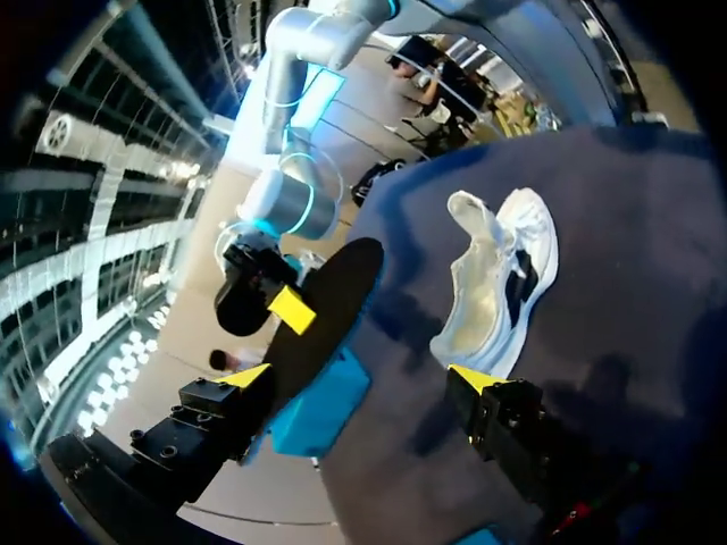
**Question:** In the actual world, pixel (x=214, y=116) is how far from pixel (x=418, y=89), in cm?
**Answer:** 506.5

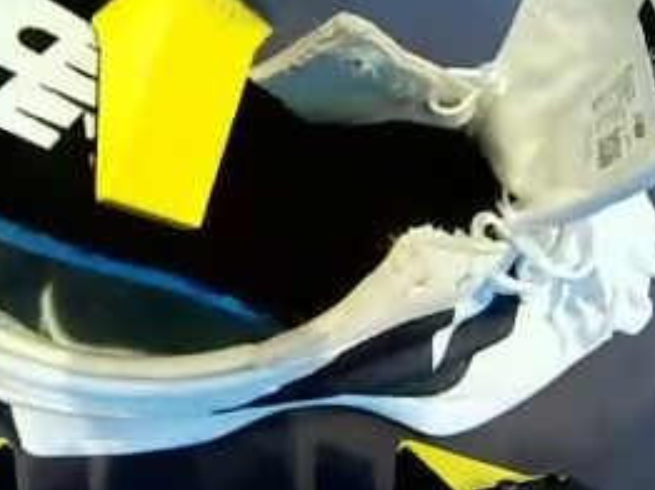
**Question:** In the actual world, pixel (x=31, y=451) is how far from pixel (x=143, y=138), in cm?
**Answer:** 14.3

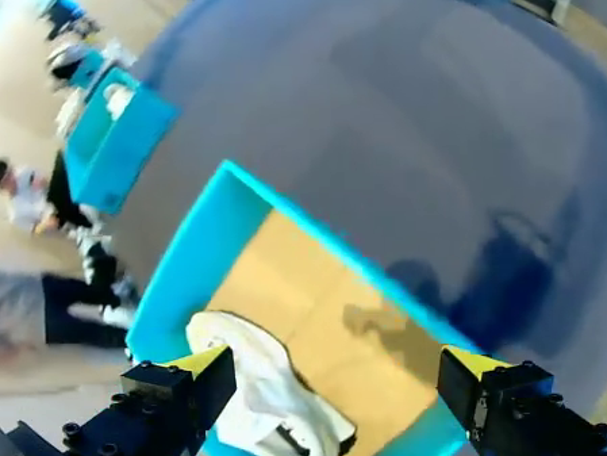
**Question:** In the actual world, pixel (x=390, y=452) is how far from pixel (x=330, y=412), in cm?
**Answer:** 9.8

